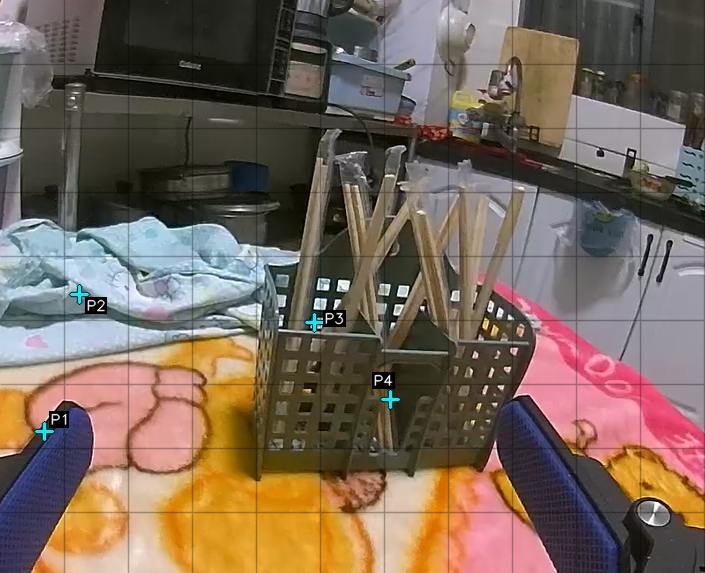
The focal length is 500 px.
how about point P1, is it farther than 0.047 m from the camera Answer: yes
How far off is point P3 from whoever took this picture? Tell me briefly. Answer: About 0.349 m.
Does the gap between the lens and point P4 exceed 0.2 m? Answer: yes
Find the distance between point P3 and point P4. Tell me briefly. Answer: Around 0.080 m.
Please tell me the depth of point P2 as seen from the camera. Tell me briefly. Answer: 0.417 m from the camera.
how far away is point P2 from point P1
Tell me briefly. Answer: Close to 0.383 m.
